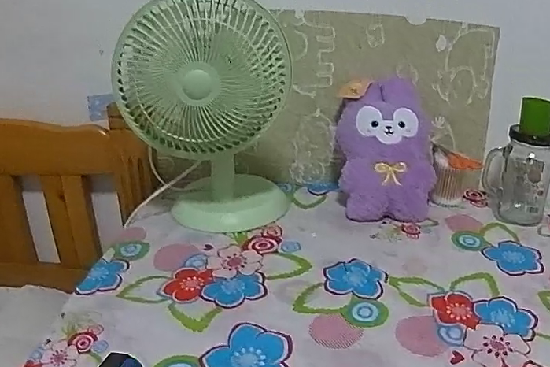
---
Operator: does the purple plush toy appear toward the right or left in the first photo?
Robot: Right
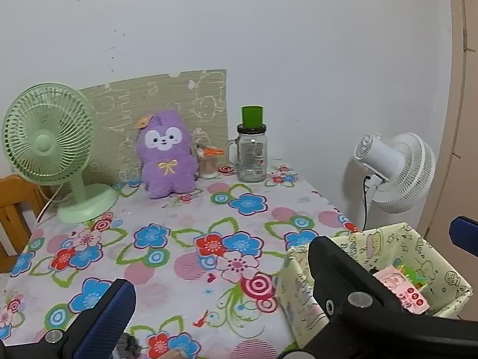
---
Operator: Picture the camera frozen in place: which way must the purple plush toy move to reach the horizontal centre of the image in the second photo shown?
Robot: Right
